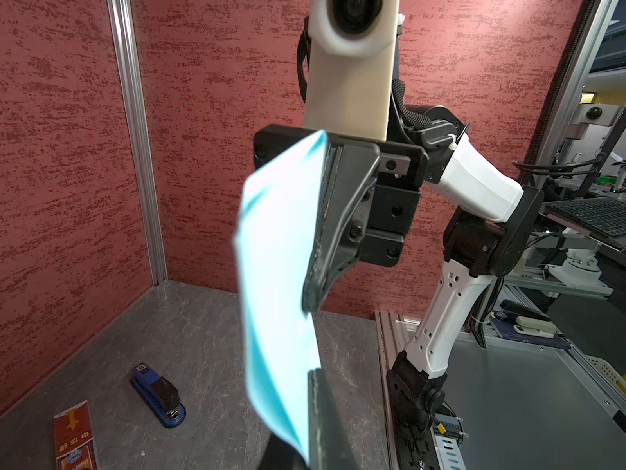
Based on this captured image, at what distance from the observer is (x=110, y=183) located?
67.3cm

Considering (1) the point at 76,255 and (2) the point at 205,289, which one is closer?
(1) the point at 76,255

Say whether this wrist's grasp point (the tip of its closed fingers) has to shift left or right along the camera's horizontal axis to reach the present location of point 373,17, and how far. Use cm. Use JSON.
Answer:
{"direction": "right", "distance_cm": 2.6}

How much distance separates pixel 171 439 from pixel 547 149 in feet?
3.139

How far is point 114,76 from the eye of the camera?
2.112 ft

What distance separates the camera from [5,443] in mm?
439

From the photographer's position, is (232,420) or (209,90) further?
(209,90)

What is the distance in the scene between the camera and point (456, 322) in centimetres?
43.5

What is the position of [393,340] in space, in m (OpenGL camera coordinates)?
(0.223, -0.276, -0.749)

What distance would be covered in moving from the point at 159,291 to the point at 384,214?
87.1 cm

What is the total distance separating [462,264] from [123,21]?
2.938 feet

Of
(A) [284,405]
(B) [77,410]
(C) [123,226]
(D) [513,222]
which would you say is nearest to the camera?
(A) [284,405]

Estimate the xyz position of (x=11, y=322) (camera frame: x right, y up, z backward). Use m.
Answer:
(-0.583, -0.159, -0.495)

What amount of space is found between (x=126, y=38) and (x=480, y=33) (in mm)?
828

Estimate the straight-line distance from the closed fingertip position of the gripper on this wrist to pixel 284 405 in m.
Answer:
0.034

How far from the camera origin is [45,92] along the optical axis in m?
0.500

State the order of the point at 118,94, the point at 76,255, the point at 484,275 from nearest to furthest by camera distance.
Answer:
the point at 484,275 → the point at 76,255 → the point at 118,94

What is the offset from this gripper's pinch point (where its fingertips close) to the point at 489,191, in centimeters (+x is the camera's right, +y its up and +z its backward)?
(21.8, 10.0, -23.2)

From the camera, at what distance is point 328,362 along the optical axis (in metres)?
0.664

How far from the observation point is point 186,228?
0.833m

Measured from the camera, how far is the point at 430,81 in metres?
0.615

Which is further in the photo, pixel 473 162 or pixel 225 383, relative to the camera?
pixel 225 383

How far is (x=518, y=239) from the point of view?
377 millimetres

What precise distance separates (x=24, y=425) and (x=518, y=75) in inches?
46.49

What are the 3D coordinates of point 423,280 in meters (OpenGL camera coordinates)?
(0.327, -0.127, -0.794)

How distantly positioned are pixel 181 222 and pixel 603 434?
1.145 m

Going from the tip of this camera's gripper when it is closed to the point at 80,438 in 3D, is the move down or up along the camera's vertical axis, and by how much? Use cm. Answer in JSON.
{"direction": "down", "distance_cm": 27.8}
